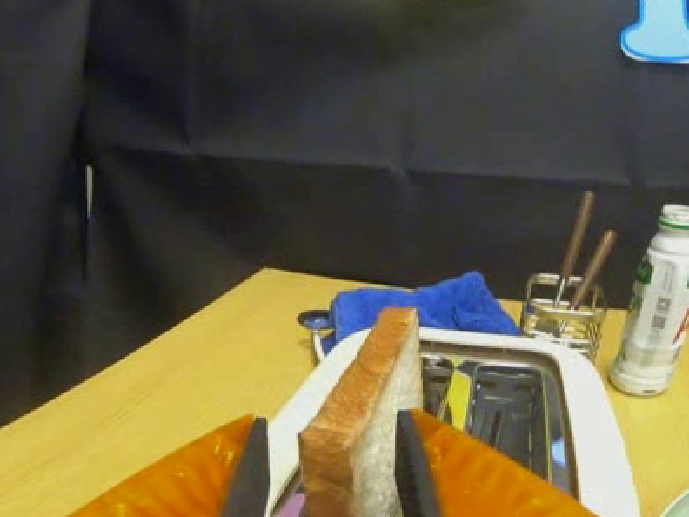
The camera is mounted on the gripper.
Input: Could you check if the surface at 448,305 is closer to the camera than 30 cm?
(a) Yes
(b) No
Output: b
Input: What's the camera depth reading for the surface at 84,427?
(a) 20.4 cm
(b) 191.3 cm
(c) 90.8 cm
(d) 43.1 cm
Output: d
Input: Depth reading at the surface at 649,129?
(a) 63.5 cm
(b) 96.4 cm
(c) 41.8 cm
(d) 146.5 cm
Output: a
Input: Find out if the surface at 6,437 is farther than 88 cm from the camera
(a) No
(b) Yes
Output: a
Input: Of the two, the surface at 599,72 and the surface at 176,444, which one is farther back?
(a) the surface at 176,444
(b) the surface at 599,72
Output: b
